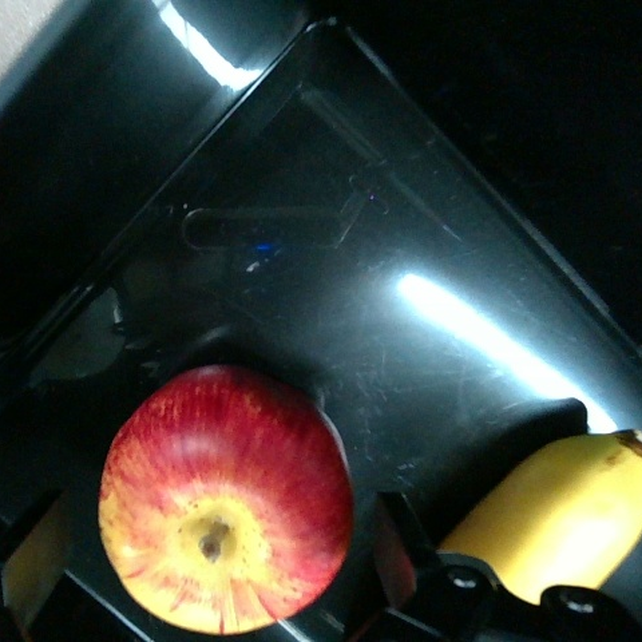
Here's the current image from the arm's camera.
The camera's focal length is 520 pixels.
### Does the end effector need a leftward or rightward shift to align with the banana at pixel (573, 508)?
Right.

